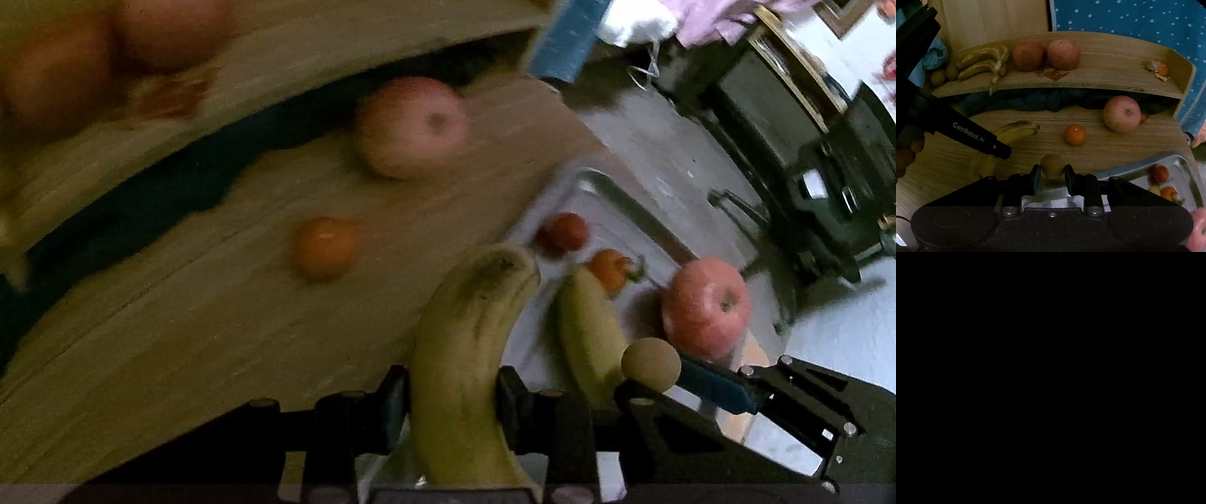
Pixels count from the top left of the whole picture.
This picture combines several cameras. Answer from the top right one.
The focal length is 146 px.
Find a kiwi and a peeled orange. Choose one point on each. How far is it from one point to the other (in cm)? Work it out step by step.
Kiwi: at (1052, 167), depth ≈ 13.8 cm
Peeled orange: at (1159, 68), depth ≈ 23.9 cm
Gap in the image plane ≈ 30.2 cm
Depth gap = 23.9 - 13.8 = 10.1 cm
Distance = sqrt(gap in the image plane^2 + depth gap^2) = sqrt(30.2^2 + 10.1^2) = 31.8 cm
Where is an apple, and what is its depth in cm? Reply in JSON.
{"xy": [1122, 113], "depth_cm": 20.2}
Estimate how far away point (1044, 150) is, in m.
0.231
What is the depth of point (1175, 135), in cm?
21.8
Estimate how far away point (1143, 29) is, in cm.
21.7
